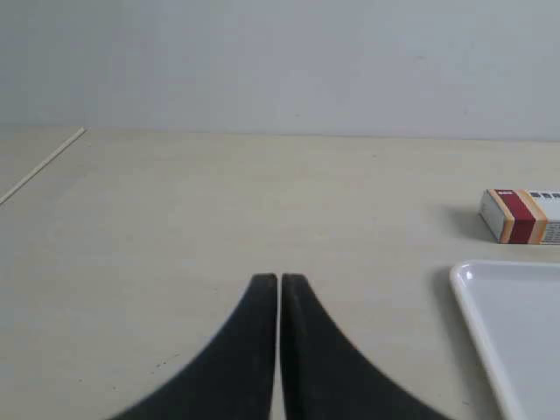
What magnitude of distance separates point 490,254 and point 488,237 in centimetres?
2.9

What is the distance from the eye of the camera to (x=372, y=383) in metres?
0.068

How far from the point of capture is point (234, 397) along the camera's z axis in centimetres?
6.3

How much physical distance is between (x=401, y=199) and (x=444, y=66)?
0.226 meters

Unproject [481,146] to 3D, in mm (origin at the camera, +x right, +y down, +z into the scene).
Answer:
(300, -65, 642)

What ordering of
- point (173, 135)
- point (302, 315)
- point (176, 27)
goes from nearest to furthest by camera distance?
point (302, 315), point (176, 27), point (173, 135)

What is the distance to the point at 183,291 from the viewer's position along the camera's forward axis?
15.24 inches

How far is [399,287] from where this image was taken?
0.389 meters

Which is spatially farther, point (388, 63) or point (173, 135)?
point (173, 135)

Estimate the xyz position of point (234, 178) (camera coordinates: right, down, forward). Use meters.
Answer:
(-0.058, -0.017, 0.565)

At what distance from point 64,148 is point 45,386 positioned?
0.425 m

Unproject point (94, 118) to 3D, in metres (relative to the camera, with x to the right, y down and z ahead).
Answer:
(-0.291, -0.115, 0.689)

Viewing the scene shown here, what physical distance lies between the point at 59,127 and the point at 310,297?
72.0 centimetres

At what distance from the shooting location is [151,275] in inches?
16.01

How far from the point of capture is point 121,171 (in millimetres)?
581

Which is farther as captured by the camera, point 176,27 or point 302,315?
point 176,27

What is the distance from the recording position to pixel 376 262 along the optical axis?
42.0cm

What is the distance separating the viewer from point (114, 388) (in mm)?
306

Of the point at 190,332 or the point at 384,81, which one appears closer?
the point at 190,332

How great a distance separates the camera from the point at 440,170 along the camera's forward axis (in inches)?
22.86

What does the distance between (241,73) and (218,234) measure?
27.8cm

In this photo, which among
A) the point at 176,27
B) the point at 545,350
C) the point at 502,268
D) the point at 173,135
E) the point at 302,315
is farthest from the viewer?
the point at 173,135

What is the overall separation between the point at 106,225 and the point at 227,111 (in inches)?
10.78
